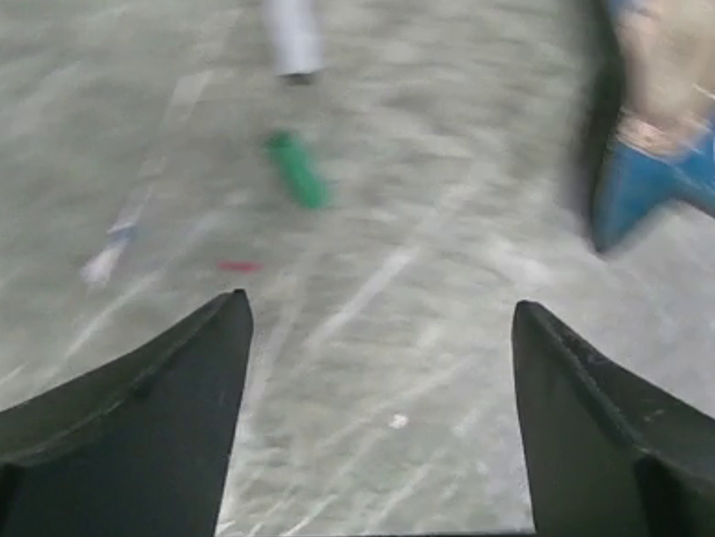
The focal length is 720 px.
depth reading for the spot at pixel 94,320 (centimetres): 26.2
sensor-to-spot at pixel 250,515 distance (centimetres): 34.9
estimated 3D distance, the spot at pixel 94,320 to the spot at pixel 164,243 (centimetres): 3.6
